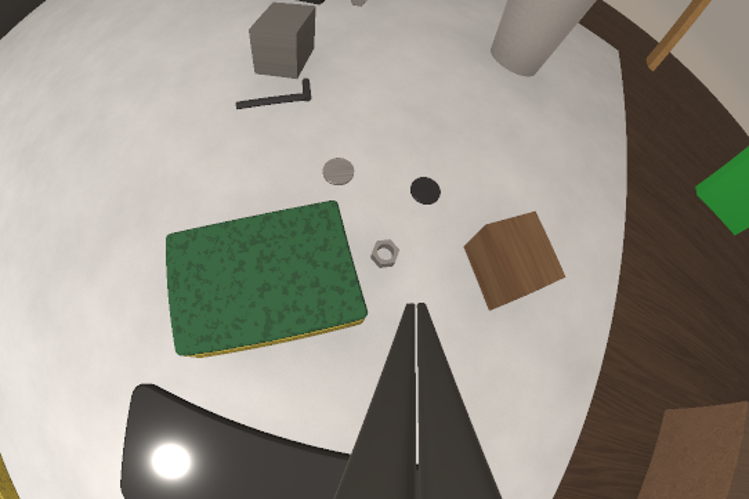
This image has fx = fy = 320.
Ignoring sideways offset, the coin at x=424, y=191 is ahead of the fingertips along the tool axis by 5.6 centimetres.
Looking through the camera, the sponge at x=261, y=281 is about 12.4 centimetres away.
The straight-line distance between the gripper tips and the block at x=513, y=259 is 5.5 centimetres.
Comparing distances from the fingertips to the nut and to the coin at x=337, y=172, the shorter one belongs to the nut.
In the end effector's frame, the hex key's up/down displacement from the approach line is 10.7 centimetres up.
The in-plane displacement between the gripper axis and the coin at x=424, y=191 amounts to 0.5 centimetres to the right and 4.8 centimetres up.
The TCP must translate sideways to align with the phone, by 8.6 centimetres to the left.
